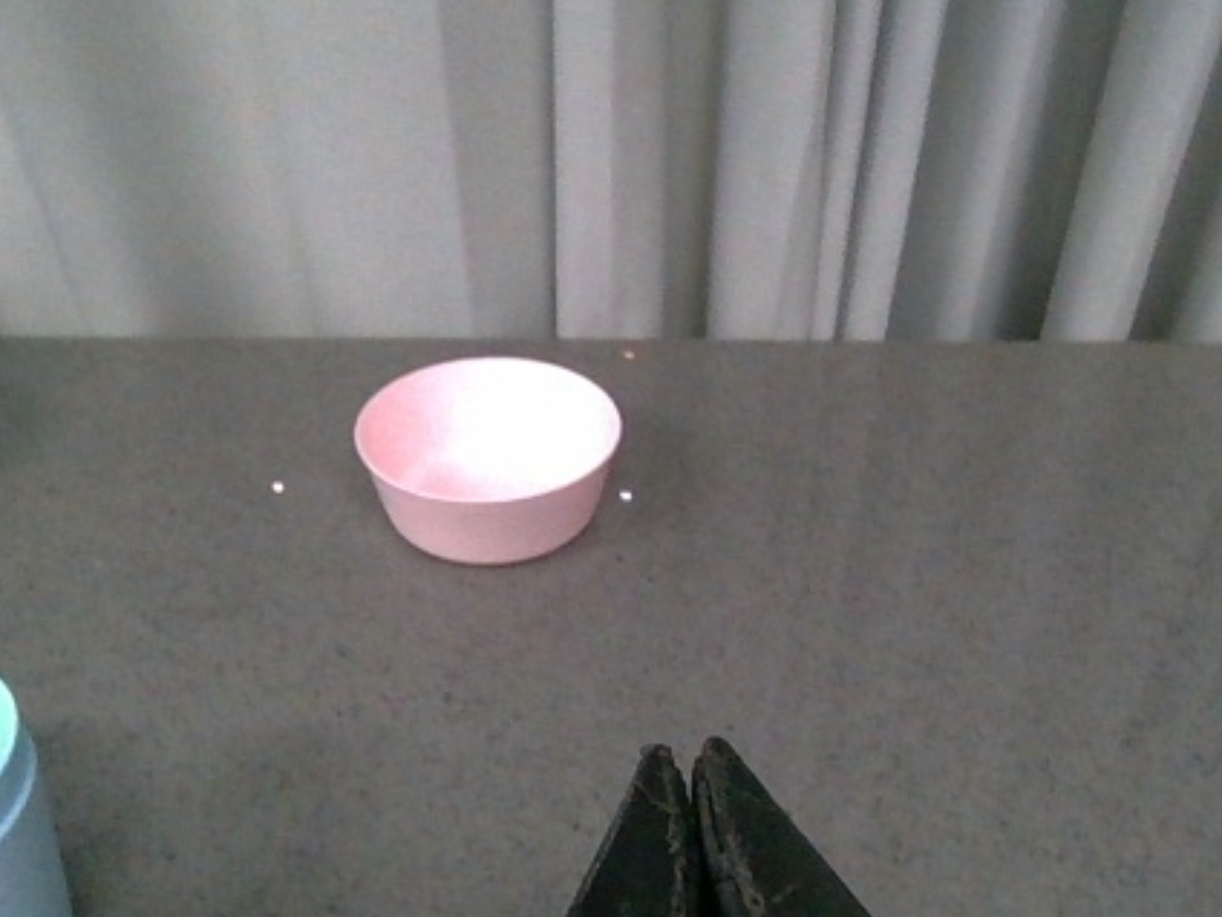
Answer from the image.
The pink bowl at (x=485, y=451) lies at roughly 57.4 cm from the camera.
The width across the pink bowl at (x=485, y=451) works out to 11.2 cm.
